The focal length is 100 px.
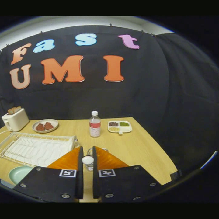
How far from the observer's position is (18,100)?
0.704 meters

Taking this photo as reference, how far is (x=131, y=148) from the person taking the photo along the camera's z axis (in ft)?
1.546

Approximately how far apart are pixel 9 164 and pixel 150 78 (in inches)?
48.09

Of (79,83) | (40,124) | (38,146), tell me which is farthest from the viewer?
(79,83)

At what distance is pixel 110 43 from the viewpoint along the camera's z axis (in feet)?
2.216

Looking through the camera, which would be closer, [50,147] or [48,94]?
[50,147]

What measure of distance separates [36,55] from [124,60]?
78.1 centimetres

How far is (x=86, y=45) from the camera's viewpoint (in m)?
0.649

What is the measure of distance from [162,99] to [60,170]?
103.4cm

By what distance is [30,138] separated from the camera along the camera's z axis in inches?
17.08

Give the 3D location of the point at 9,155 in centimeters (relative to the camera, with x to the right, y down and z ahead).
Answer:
(-49.0, 27.8, 25.3)

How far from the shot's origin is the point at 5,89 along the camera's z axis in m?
0.615

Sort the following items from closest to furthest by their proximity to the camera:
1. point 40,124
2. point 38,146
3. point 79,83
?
1. point 38,146
2. point 40,124
3. point 79,83

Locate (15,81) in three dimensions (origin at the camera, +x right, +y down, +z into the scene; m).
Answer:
(-0.903, -0.357, 0.624)

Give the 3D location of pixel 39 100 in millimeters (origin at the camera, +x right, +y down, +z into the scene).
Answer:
(-627, -107, 749)

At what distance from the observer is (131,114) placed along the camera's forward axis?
923 mm

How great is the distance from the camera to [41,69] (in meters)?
0.654

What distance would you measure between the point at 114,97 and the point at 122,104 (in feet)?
0.340

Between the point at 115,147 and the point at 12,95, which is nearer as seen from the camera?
the point at 115,147

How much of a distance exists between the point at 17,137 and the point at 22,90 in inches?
22.23

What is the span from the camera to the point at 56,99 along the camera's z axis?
0.774m

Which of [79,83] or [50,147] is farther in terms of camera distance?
[79,83]

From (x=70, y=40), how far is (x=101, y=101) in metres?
0.694
